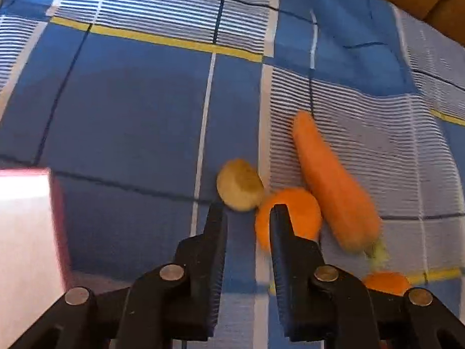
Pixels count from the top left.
1. Suppose a tracker confused the two and placed the small yellowish-brown fruit at (x=240, y=185) at the carrot's location. In the image, is its error toward the left or right?
Right
2. Does the part of the pink-rimmed tray at (x=54, y=213) lie within pixel columns width / 2 to width?
No
3. To move the carrot farther from the frame's centre, would a right or left pan of the camera help?
Left
